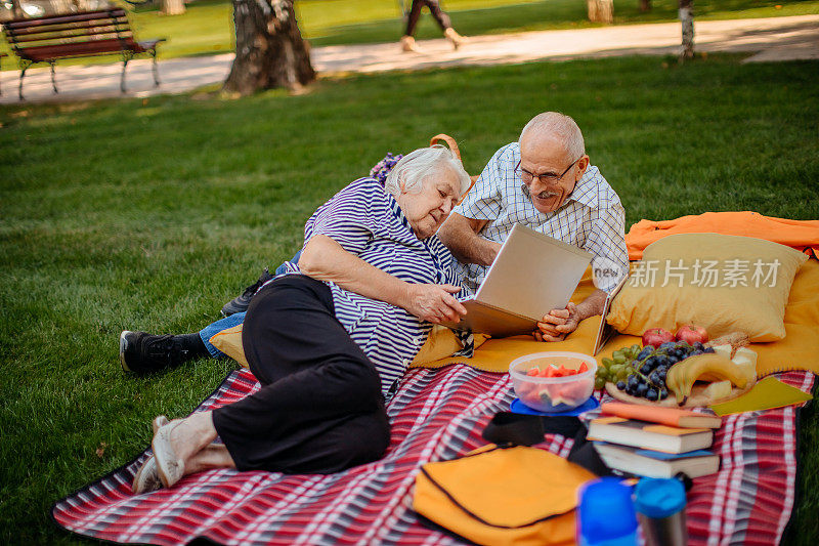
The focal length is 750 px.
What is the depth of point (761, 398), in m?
2.91
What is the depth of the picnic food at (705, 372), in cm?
297.1
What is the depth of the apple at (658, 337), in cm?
341.1
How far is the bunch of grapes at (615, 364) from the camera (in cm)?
318.0
